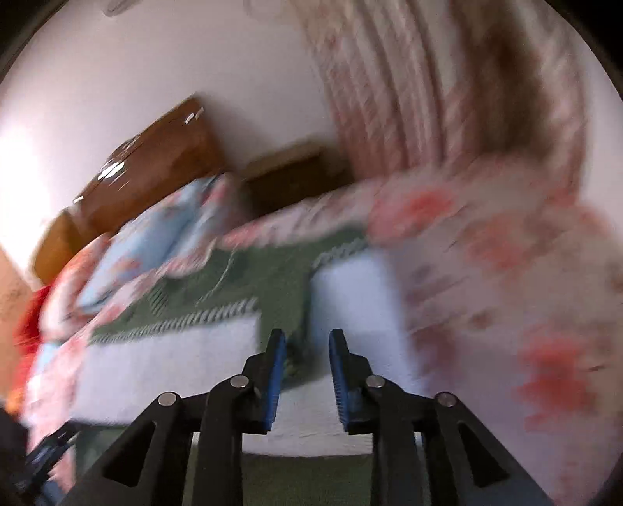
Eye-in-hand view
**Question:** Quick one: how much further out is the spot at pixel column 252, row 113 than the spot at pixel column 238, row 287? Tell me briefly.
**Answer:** Around 39.9 inches, I think.

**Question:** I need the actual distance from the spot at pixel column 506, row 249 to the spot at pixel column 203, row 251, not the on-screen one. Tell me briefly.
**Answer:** About 14.4 inches.

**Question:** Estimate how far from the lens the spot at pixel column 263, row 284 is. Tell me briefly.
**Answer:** Approximately 7.6 inches.

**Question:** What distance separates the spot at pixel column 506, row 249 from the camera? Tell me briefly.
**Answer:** I'd estimate 6.1 inches.

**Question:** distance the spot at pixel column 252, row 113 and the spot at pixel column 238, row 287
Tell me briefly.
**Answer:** Roughly 56.9 inches in a straight line.

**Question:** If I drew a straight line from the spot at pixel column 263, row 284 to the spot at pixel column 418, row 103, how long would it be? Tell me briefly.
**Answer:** 14.8 inches

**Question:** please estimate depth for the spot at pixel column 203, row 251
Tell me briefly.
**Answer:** The depth is 12.7 inches.

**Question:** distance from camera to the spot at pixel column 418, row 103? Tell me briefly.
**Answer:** Looks like 11.4 inches.

